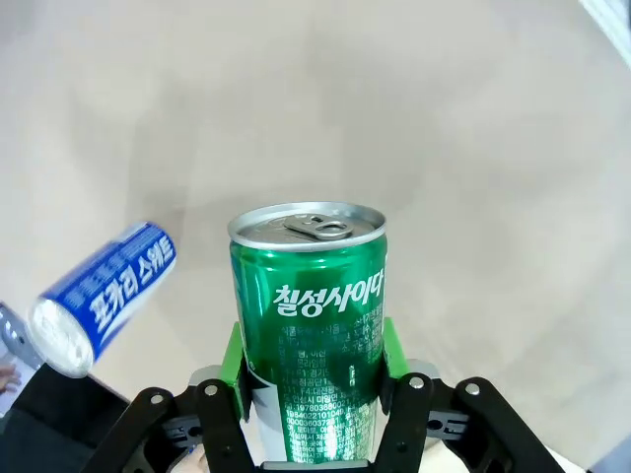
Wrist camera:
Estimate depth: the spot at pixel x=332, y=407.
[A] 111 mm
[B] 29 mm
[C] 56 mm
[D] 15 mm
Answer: [A] 111 mm
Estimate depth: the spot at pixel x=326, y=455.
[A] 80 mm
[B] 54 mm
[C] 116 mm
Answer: [C] 116 mm
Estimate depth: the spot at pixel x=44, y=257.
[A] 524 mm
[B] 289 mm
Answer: [B] 289 mm
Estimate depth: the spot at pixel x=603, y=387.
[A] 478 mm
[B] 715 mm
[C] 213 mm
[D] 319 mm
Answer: [D] 319 mm
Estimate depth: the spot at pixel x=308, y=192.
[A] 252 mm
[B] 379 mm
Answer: [A] 252 mm
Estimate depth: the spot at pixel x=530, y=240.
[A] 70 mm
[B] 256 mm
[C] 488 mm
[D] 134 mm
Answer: [B] 256 mm
